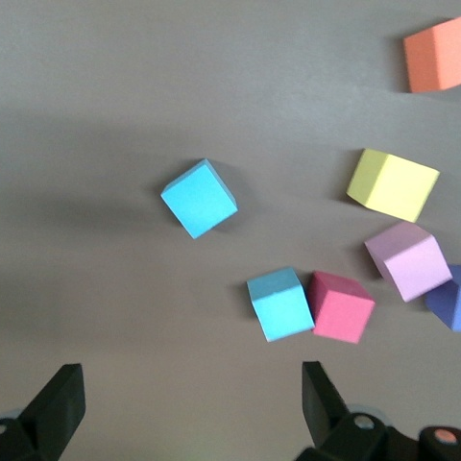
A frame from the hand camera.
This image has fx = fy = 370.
Q1. Tell me: which way should the gripper move sideways to avoid the pink block seen at column 341, row 304, left or right?
1: left
2: right
A1. 1: left

Q2. to avoid bumping into the matte yellow foam cube seen at column 390, row 184, should the gripper go left or right?
1: left
2: right
A2. 1: left

Q3. Looking at the frame, which way is the pink block seen at column 341, row 304 from the matte yellow foam cube seen at column 390, row 184, up or down?
1: down
2: up
A3. 1: down

